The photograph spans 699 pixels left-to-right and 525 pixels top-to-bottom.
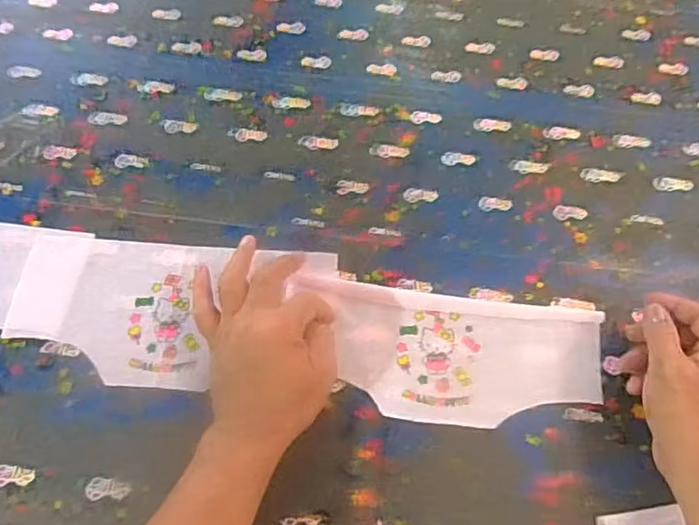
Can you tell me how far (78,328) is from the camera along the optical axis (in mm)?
536

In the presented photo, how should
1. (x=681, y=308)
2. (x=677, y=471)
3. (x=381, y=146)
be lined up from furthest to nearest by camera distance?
1. (x=381, y=146)
2. (x=681, y=308)
3. (x=677, y=471)

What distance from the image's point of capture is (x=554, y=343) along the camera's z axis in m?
0.526

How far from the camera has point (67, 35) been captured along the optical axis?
2.275 feet

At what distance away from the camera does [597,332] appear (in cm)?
53.2

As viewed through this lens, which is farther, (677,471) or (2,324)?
(2,324)

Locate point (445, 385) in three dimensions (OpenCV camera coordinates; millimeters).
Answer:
(84, 105, 512)

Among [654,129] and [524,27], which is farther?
[524,27]

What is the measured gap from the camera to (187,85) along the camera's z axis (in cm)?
65.9

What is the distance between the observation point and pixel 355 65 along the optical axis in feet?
2.201

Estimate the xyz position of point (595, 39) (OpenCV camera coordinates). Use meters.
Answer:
(0.304, -0.275, 0.696)

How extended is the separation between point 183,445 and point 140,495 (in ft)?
0.153

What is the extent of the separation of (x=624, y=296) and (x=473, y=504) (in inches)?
9.43

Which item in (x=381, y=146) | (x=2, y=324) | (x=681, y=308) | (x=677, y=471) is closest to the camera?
(x=677, y=471)

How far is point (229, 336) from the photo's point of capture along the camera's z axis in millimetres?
478

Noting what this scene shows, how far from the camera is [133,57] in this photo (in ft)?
2.232

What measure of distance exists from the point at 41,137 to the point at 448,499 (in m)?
0.542

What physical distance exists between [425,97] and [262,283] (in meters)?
0.304

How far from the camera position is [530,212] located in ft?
1.930

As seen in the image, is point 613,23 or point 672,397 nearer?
point 672,397

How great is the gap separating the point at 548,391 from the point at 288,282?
9.76 inches

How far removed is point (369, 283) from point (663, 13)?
53.7cm

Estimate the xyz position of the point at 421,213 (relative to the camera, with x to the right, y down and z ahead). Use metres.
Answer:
(0.074, -0.050, 0.587)
